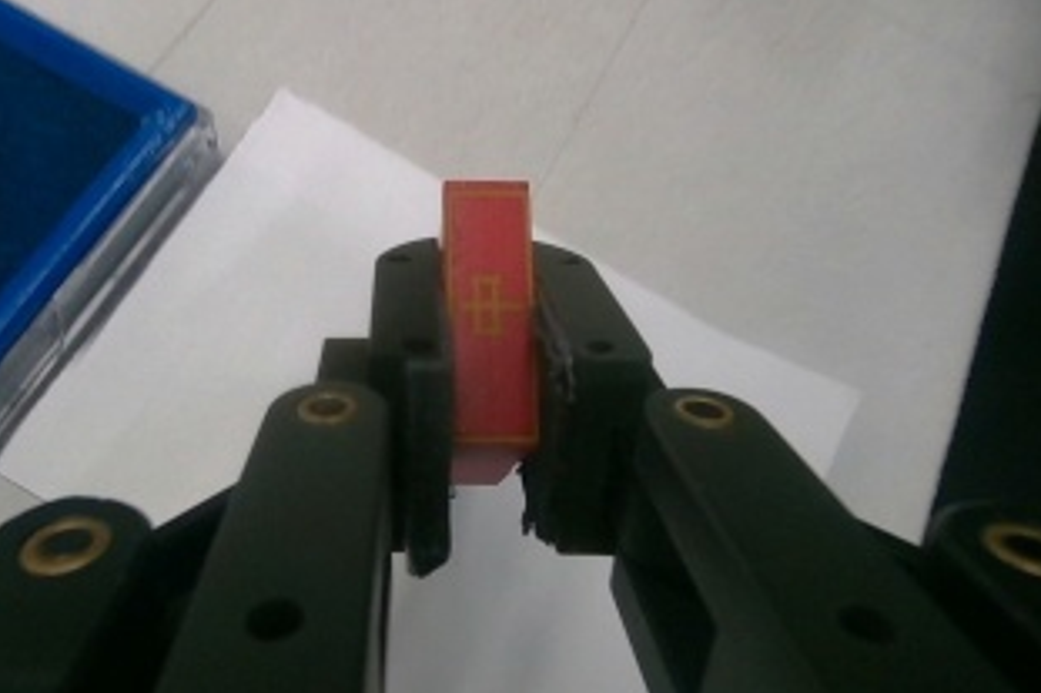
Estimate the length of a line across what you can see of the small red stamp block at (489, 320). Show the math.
Real size ~ 4.3 cm
Edges: (485, 181), (495, 478)
Apparent size = sqrt((495 - 485)**2 + (478 - 181)**2) = 297 px
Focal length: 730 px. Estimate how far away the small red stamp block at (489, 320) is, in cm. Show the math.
Depth = focal length * real size / apparent size = 730 * 4.3 / 297 = 10.6 cm
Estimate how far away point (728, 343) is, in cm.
16.3
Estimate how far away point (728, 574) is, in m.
0.061
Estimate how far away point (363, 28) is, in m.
0.177
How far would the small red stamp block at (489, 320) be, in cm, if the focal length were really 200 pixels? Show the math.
Depth = focal length * real size / apparent size = 200 * 4.3 / 297 = 2.9 cm
